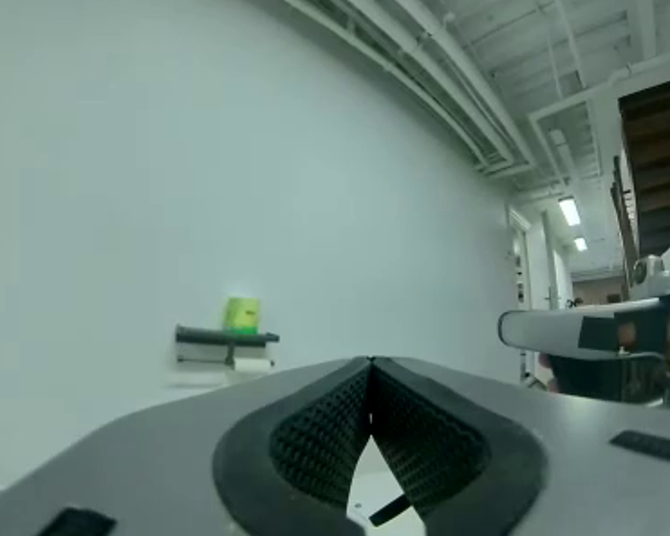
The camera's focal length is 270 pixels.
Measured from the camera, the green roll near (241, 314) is 807 mm away.
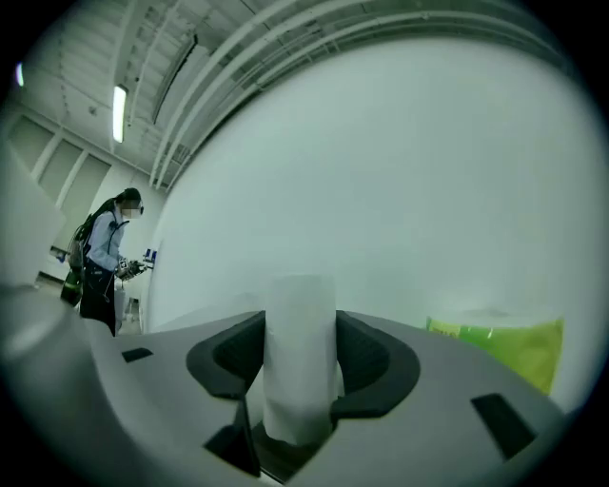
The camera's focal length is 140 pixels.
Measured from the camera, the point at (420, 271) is 101 mm away.
